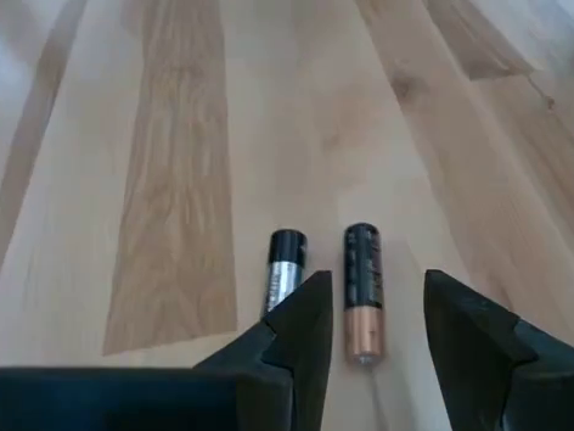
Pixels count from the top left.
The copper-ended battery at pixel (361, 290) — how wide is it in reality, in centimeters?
Somewhere near 1.3 cm.
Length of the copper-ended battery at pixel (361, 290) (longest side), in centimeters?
Around 5.1 cm long.
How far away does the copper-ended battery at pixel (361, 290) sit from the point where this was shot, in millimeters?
I'd estimate 137 mm.
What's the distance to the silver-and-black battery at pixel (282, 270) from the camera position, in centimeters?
It's roughly 13.8 cm from the lens.
